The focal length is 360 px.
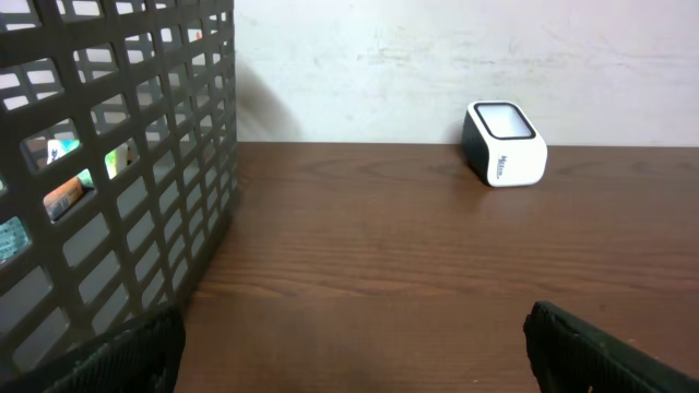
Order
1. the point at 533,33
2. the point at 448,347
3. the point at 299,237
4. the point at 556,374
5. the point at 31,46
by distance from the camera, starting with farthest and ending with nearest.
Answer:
the point at 533,33 > the point at 299,237 > the point at 448,347 > the point at 31,46 > the point at 556,374

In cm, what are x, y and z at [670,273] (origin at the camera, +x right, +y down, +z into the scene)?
(32.2, 7.8, 35.5)

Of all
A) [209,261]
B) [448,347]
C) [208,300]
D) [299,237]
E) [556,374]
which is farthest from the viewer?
[299,237]

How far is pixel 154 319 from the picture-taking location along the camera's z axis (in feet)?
0.28

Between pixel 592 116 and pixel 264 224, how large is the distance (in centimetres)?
58.6

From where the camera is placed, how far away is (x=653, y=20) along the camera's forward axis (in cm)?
53.6

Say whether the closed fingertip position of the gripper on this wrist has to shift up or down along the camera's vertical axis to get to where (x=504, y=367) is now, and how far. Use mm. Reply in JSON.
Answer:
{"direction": "down", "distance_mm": 95}

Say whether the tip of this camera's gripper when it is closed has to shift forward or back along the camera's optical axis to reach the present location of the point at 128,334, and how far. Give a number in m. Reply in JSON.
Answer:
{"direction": "back", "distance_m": 0.019}

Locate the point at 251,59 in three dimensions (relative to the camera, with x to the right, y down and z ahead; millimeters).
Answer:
(-154, -211, 543)

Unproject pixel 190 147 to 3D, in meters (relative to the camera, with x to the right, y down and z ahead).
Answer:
(-0.129, -0.039, 0.283)

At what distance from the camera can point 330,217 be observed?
426mm

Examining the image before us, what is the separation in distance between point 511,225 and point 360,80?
317mm

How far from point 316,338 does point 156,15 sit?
24.8 cm

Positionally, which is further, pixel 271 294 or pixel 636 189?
pixel 636 189

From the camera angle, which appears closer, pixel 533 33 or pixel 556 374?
pixel 556 374

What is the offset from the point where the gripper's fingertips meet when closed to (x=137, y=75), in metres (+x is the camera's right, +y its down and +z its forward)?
(-0.117, -0.100, 0.098)

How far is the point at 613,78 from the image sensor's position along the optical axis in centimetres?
58.0

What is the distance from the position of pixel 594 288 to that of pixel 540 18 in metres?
0.41

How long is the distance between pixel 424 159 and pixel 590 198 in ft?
0.78

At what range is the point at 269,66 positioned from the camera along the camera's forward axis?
55.0 cm

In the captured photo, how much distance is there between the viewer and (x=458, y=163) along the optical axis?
562 mm

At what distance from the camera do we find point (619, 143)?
0.65 metres

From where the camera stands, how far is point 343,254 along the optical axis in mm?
370

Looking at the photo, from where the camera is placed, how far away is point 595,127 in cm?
62.7

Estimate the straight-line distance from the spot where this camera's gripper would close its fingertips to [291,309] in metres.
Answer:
0.23

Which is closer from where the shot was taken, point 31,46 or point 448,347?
point 31,46

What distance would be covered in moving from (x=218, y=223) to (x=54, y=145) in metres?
0.21
